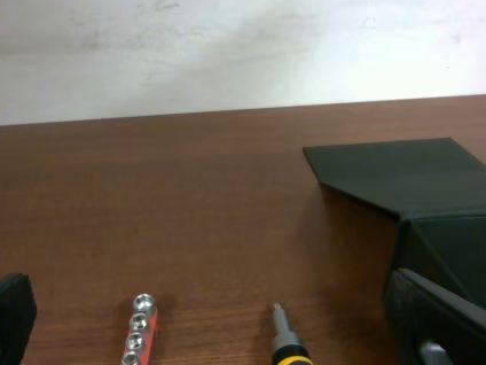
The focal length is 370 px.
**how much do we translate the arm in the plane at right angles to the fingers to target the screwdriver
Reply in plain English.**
The move is 0.052 m to the right and 0.139 m down.

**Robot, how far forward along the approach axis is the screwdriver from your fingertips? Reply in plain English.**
0.089 m more.

